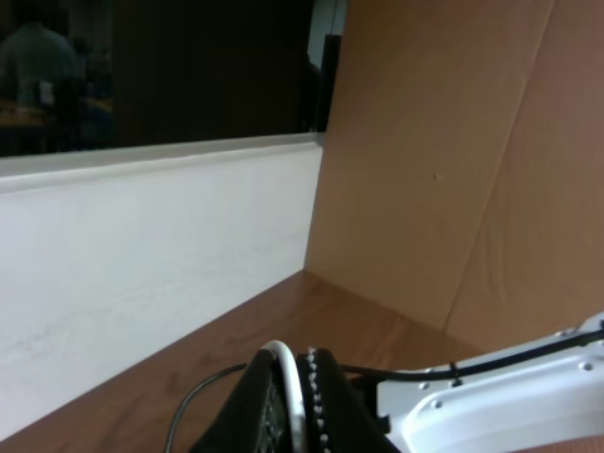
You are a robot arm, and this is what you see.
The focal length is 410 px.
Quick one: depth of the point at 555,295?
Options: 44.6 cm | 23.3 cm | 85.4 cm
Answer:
85.4 cm
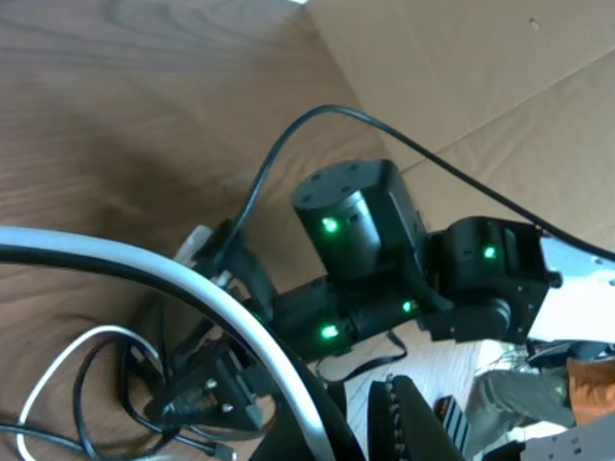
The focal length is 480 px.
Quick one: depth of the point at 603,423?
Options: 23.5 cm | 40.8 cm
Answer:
40.8 cm
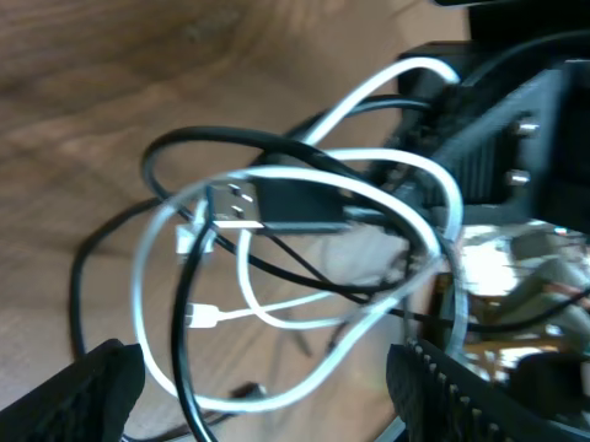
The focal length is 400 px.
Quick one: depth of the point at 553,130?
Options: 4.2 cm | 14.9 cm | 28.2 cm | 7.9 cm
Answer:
14.9 cm
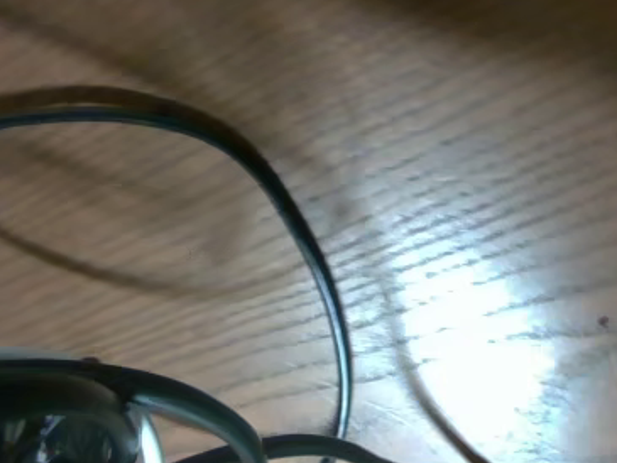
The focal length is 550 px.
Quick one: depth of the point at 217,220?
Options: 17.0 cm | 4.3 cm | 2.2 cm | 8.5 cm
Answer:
17.0 cm
